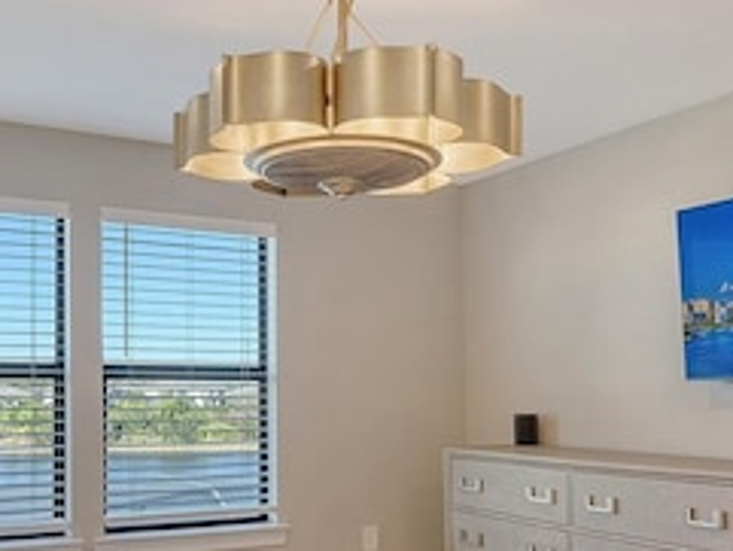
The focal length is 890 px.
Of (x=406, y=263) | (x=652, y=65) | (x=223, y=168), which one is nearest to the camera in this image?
(x=223, y=168)

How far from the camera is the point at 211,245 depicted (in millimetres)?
4279

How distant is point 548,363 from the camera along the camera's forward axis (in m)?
4.47

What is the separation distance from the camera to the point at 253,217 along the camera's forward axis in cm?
435

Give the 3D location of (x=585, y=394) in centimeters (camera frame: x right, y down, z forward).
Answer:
(102, 57, 428)

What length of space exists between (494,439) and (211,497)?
1.55 meters

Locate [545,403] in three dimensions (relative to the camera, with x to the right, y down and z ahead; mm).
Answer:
(871, 644, 4458)

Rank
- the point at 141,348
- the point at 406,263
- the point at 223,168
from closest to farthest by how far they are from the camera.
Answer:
the point at 223,168
the point at 141,348
the point at 406,263

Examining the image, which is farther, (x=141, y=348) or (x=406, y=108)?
(x=141, y=348)

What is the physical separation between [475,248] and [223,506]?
196 cm

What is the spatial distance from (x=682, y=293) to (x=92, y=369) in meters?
2.52

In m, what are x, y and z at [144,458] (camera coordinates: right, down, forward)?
(-1.03, 0.85, 3.99)

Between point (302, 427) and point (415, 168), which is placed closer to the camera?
point (415, 168)

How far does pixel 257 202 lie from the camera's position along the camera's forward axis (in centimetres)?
437

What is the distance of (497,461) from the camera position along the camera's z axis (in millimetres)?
3985

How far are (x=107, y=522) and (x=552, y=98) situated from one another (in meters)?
2.60

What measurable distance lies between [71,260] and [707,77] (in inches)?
105

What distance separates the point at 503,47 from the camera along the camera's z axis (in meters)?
3.20

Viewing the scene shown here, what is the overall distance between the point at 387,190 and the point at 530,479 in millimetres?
2163

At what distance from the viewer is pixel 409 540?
463 cm

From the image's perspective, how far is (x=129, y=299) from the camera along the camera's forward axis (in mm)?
4025

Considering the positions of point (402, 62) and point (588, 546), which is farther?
point (588, 546)

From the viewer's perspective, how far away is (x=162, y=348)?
4.09 metres
